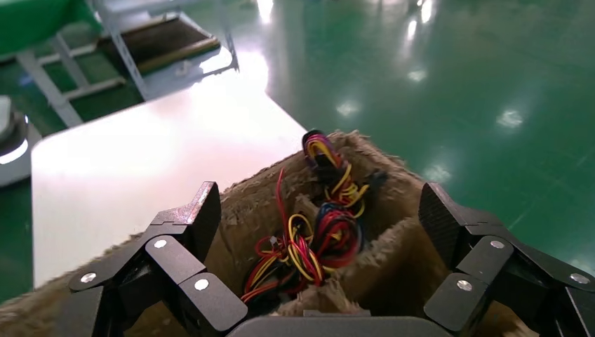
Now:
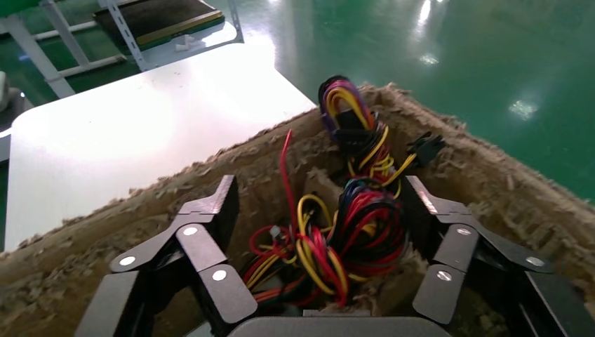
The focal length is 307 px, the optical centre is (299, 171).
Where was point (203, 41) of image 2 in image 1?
[201, 66]
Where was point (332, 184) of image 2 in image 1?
[313, 205]
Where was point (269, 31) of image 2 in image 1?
[262, 53]
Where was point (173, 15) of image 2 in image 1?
[172, 42]
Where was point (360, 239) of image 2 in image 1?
[331, 242]
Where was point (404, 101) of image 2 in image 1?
[364, 144]
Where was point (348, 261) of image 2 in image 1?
[322, 258]
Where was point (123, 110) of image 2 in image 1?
[133, 137]
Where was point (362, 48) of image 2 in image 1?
[351, 68]
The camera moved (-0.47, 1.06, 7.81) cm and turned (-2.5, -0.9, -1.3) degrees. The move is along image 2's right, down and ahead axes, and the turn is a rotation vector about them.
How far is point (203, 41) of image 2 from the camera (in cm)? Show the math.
Match in image 1: (201, 66)
Lens distortion: small
Corrected for the turn = (201, 66) rotated by (2.5, 0.9, 1.3) degrees = (207, 49)
Parallax in y = 49 - 41 = 8 px, too small to triangulate
Depth: about 143.5 cm
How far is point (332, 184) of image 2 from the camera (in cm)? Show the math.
Match in image 1: (313, 205)
Lens distortion: small
Corrected for the turn = (313, 205) rotated by (2.5, 0.9, 1.3) degrees = (317, 192)
Parallax in x = 317 - 332 = -15 px
Pixels from centre = 317 - 299 = 18 px
Depth = (focal length * move right - pixels from centre * move ahead) / parallax = (307 * (-0.47) - 18 * 7.81) / (-15) = (-144.29 - 140.58) / (-15) = -284.87 / (-15) = 19.0 cm
